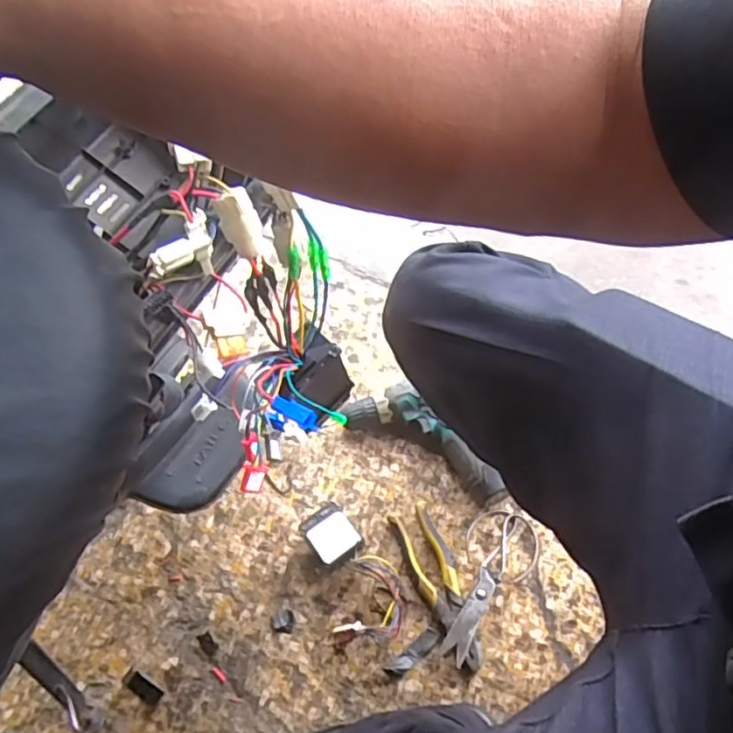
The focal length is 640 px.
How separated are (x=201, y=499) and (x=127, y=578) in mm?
199

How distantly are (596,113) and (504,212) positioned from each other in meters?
0.044

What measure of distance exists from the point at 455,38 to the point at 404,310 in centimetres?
35.3

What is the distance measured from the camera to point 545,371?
478 millimetres

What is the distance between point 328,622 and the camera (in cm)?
73.7

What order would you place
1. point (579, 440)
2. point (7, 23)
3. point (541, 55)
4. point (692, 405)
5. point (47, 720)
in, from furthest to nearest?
point (47, 720) > point (579, 440) > point (692, 405) > point (541, 55) > point (7, 23)

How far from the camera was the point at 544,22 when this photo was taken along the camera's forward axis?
208mm

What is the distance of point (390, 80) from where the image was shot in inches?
8.01

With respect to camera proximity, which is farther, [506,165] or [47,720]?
[47,720]

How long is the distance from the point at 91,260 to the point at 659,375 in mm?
366

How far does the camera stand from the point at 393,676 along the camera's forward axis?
0.703m

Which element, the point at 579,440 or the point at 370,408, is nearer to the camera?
the point at 579,440

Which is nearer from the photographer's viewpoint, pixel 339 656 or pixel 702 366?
pixel 702 366

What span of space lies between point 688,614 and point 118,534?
66.7 centimetres

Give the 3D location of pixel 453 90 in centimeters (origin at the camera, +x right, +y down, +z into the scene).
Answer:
(2.8, -8.9, 20.6)

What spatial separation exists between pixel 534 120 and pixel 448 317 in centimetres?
32.4

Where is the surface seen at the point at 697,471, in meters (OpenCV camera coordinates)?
(0.207, 0.065, 0.399)

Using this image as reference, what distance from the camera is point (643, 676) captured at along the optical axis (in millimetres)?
372

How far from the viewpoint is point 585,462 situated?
1.504 ft

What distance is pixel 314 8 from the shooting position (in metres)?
0.199

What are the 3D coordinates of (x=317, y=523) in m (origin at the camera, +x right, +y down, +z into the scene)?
(-0.059, 0.189, 0.767)

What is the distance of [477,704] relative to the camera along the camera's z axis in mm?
685

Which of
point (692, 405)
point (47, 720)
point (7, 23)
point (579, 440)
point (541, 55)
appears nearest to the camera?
point (7, 23)
